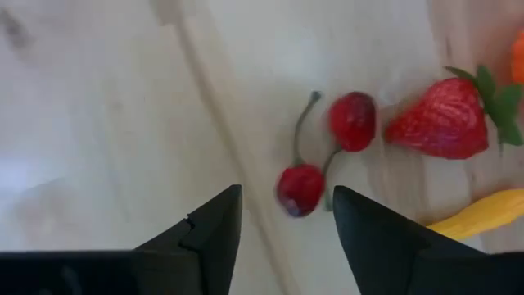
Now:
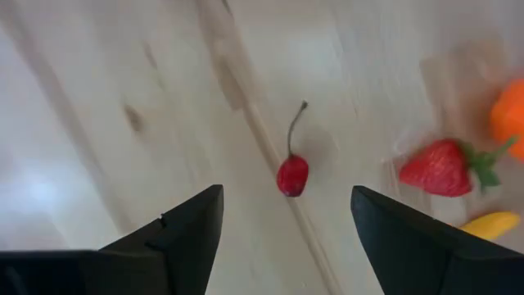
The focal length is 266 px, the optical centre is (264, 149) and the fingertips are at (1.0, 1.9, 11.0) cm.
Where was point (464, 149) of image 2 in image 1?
[481, 84]
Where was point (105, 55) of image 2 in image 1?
out of view
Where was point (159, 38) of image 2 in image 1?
out of view
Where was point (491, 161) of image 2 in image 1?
[515, 108]
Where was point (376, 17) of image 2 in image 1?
out of view
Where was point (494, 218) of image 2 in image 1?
[505, 198]
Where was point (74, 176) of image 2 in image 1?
out of view
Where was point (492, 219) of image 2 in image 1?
[503, 199]
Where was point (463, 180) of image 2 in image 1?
[479, 130]
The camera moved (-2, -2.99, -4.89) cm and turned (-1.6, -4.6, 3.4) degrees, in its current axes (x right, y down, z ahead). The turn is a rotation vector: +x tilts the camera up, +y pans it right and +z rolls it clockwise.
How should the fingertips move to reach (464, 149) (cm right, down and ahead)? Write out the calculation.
Match in image 1: (481, 84)
Lens distortion: small
Without the rotation = (481, 84) rotated by (1.6, 4.6, -3.4) degrees = (516, 56)
Shift in y = 56 - 149 = -93 px
Pixels from centre = 56 - 149 = -93 px
Depth = (focal length * move down - pixels from centre * move ahead) / shift = (266 * (-2.99) - (-93) * (-4.89)) / (-93) = (-795.34 - 454.77) / (-93) = -1250.11 / (-93) = 13.4 cm
Right of the camera = (x - centre x) * depth / focal length = (464 - 264) * 13.4 / 266 = 10.1 cm
Down from the camera = (y - centre y) * depth / focal length = (149 - 149) * 13.4 / 266 = 0.0 cm
Offset = (right, down, depth) - fingertips = (10.1, 0.0, 13.4) - (1.0, 1.9, 11.0) = (9.1, -1.9, 2.4) cm
Between the fingers? no
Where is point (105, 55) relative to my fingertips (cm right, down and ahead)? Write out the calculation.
Match in image 1: out of view, so can't triangulate
Depth by eye ≈ 16.4 cm
Right of the camera = (x - centre x) * depth / focal length = (105 - 264) * 16.4 / 266 = -9.8 cm
Down from the camera = (y - centre y) * depth / focal length = (55 - 149) * 16.4 / 266 = -5.8 cm
Offset = (right, down, depth) - fingertips = (-9.8, -5.8, 16.4) - (1.0, 1.9, 11.0) = (-10.8, -7.7, 5.4) cm
Between the fingers? no
